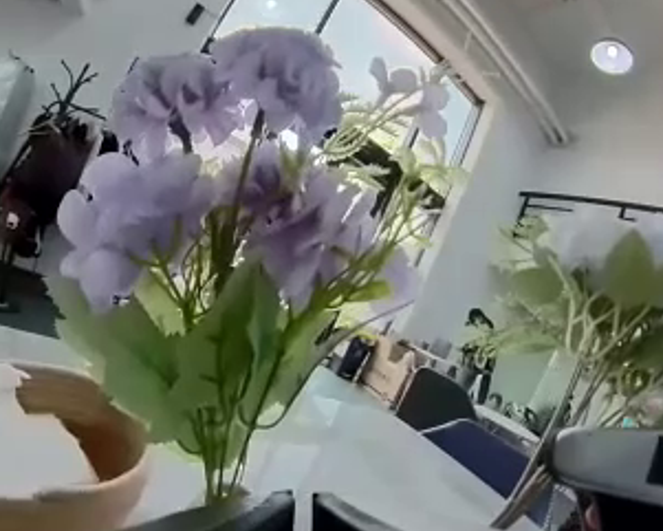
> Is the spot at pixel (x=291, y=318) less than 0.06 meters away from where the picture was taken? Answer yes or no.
no
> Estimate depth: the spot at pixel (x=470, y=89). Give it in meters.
approx. 4.496 meters
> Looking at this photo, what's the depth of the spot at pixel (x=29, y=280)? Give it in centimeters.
approx. 211.6 centimeters
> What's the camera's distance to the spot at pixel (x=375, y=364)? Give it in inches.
approx. 153.3 inches
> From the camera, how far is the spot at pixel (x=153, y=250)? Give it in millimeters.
approx. 111 millimeters
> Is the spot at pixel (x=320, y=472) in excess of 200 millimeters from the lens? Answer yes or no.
yes
